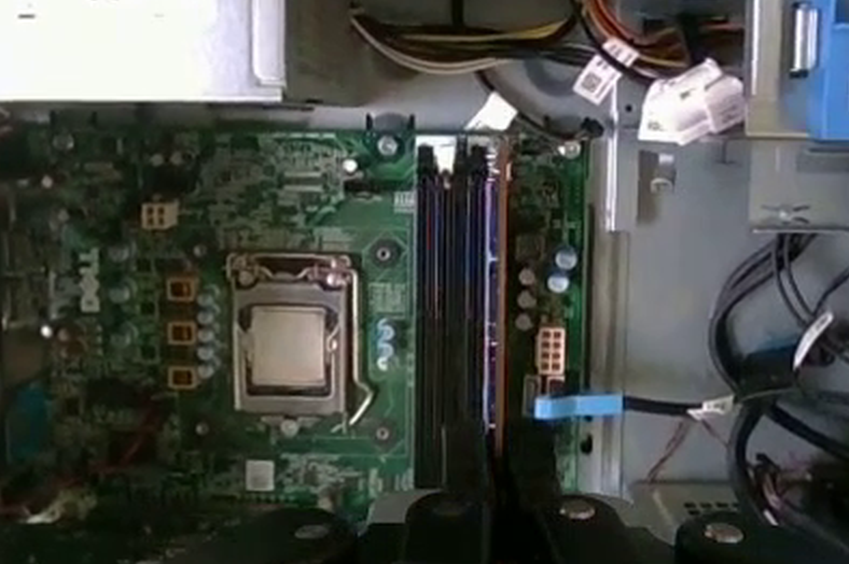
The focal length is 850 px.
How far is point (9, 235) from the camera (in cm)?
34.6
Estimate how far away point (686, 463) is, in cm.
36.2
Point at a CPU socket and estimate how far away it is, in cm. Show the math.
Location: (294, 300)
Opposite edges: (293, 255), (293, 414)
Span in the image = 414 - 255 = 159 px
True span ≈ 6.5 cm
Depth = focal length * true span / span in the image = 850 * 6.5 / 159 = 34.7 cm
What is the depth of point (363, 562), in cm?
10.9
